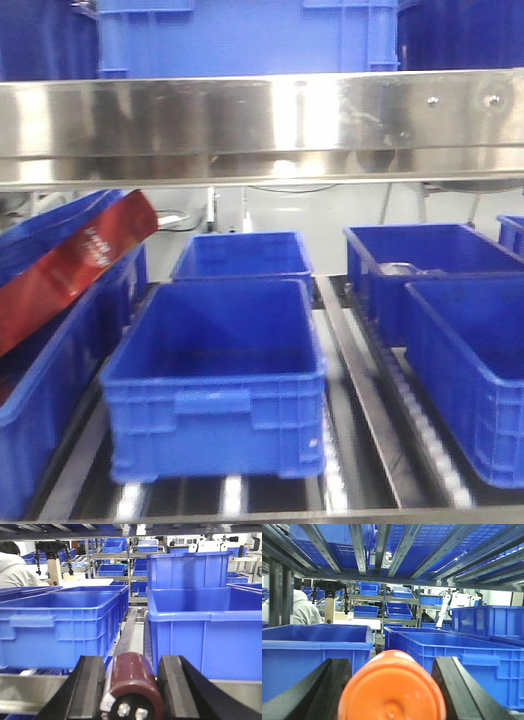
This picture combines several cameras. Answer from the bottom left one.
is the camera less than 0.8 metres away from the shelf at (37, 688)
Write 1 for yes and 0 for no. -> 1
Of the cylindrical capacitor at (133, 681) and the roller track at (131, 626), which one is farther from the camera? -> the roller track
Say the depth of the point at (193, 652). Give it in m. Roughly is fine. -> 0.43 metres
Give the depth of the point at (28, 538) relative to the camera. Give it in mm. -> 1165 millimetres
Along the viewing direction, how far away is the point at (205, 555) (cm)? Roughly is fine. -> 80 centimetres
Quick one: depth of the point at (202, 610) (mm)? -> 819 millimetres
